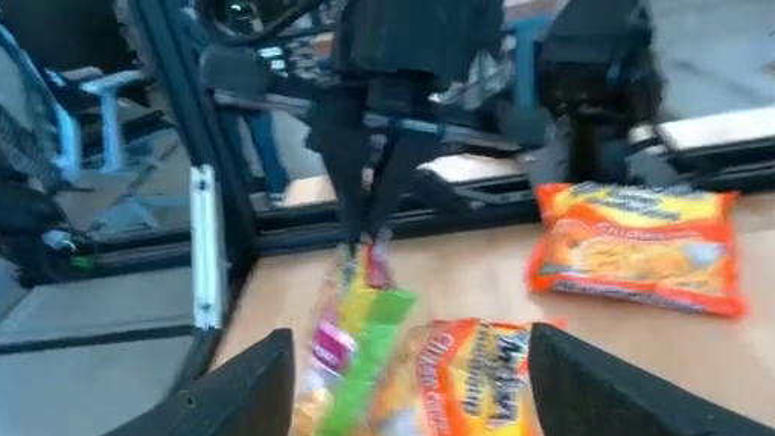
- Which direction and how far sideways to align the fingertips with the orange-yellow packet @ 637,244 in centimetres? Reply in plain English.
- I need to move sideways to line up with the orange-yellow packet @ 637,244, and the move is 19.4 centimetres right.
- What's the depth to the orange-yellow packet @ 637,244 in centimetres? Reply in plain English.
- The range from the camera to the orange-yellow packet @ 637,244 is 36.9 centimetres.
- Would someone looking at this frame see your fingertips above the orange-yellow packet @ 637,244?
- No.
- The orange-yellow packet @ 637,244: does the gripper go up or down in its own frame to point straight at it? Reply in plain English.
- For pointing at the orange-yellow packet @ 637,244, the required vertical shift in the end effector's frame is down.
